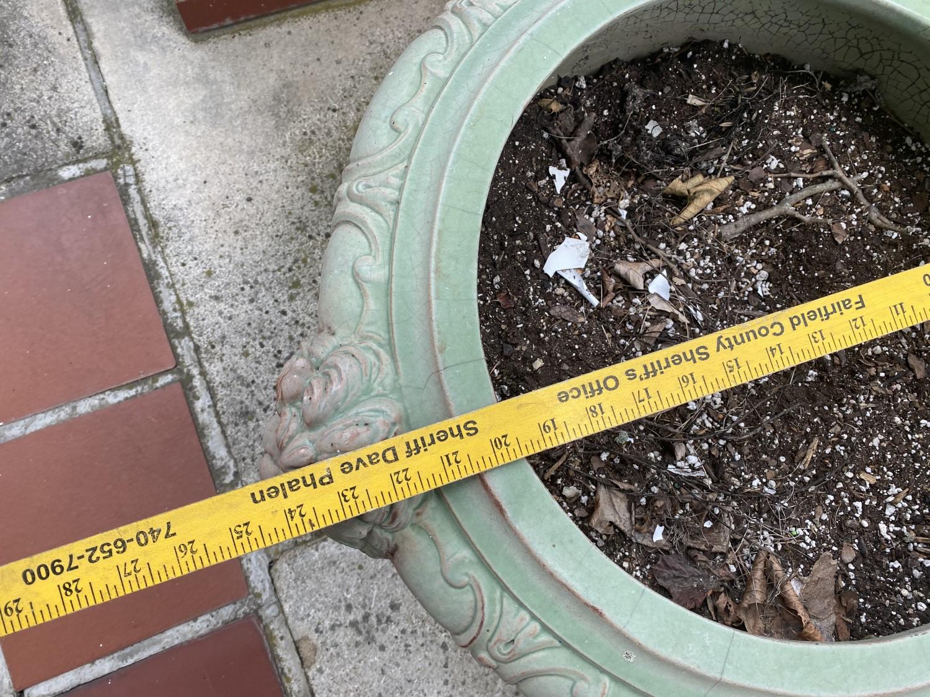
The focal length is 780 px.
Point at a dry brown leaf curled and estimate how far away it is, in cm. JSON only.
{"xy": [695, 194], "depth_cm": 48.4}
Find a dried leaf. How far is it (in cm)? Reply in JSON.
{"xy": [788, 600], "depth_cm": 44.7}
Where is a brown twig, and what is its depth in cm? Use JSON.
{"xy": [813, 191], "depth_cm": 49.1}
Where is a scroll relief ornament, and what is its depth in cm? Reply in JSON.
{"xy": [336, 425], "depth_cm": 36.4}
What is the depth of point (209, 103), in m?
0.60
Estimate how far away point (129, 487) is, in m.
0.56
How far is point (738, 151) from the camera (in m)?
0.49
